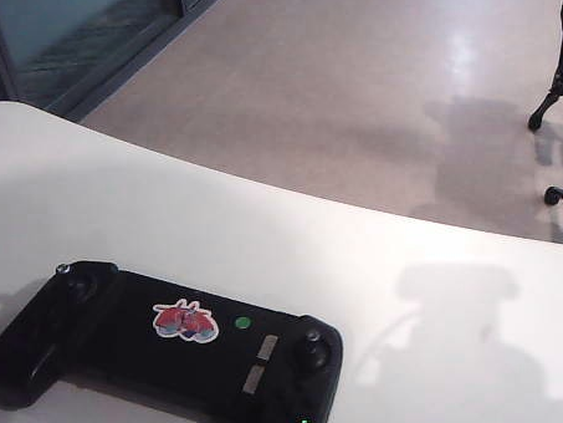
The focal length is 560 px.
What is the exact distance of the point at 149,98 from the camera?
1975mm

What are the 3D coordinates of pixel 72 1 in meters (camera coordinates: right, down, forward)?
(-0.605, -0.610, 1.746)

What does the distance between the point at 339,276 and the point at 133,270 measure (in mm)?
166

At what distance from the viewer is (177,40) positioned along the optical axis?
2.29m

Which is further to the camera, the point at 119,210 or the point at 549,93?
the point at 549,93

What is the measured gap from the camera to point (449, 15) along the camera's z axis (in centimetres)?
251.4

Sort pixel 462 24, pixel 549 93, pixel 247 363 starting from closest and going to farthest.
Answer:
1. pixel 247 363
2. pixel 549 93
3. pixel 462 24

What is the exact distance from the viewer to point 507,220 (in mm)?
1519

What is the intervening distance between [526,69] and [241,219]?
6.599ft

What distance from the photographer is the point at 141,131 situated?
183.0 cm

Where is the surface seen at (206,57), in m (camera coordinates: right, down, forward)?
(-0.277, -0.577, 2.190)

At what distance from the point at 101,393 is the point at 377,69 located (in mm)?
1951

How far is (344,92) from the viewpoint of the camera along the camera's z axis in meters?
2.02

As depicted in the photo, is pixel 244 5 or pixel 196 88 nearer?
pixel 196 88

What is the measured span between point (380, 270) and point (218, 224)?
150 mm

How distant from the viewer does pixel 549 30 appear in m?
2.43

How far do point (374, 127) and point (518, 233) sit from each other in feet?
1.98

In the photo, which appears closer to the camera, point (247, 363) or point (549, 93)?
point (247, 363)

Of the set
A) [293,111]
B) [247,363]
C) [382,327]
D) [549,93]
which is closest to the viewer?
[247,363]

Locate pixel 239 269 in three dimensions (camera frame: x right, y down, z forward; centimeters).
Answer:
(-3.5, 4.8, 46.8)

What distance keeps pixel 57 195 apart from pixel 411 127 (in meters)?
1.50

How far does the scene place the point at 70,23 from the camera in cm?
175.8

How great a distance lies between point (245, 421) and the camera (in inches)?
13.51
